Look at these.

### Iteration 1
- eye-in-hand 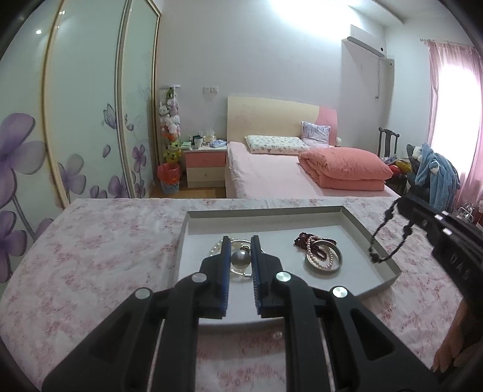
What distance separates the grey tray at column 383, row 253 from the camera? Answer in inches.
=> 9.3

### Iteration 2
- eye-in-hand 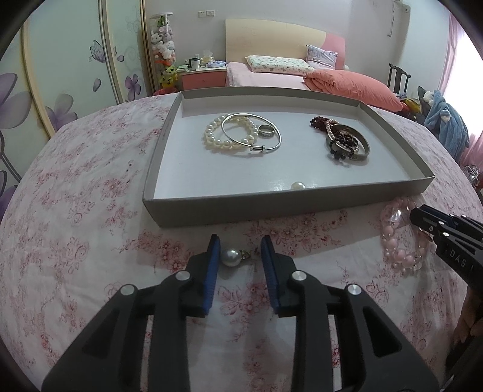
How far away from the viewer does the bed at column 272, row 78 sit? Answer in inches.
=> 51.6
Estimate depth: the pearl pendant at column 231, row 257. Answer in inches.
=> 4.5
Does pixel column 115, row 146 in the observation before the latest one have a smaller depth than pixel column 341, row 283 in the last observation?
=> no
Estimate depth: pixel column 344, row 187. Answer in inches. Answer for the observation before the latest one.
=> 47.5
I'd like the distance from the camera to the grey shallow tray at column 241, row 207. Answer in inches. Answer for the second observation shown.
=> 4.8
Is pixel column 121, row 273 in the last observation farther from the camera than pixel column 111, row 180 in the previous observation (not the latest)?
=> no
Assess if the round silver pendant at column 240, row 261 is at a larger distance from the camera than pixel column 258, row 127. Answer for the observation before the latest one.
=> no
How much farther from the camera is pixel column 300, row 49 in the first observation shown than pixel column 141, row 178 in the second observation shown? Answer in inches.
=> 60.9
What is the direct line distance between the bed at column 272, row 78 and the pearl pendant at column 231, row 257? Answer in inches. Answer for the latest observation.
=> 62.9
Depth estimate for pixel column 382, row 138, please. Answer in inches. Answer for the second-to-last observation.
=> 79.5
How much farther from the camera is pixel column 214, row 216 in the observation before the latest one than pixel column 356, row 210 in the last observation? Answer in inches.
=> 7.2
